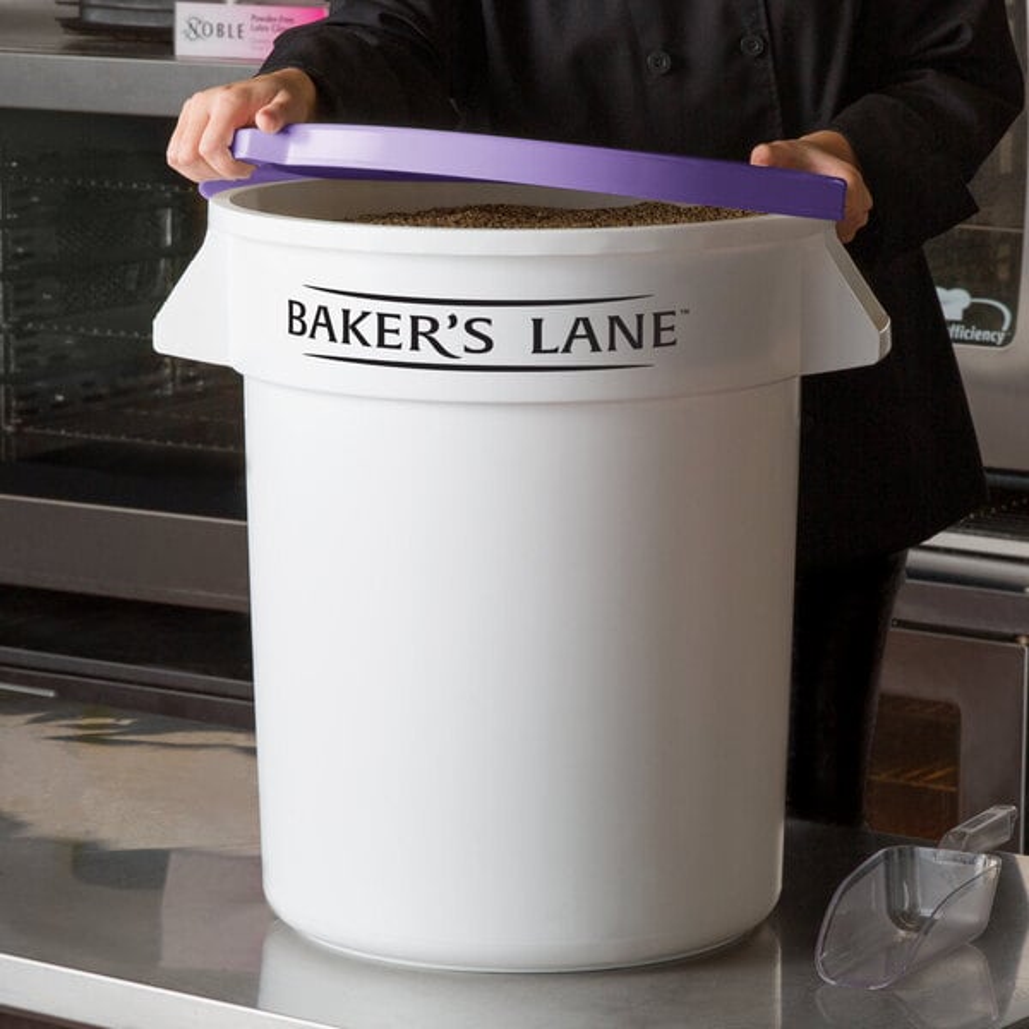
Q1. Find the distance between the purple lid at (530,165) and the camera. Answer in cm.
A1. Depth: 206.4 cm.

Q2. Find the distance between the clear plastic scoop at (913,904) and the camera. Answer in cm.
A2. Depth: 232.4 cm.

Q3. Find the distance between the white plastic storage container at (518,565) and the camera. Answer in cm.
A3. Depth: 212.6 cm.

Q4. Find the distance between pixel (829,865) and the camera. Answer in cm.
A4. Depth: 247.0 cm.

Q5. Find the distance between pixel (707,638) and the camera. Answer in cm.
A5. Depth: 219.5 cm.

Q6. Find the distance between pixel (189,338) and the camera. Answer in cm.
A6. Depth: 227.3 cm.

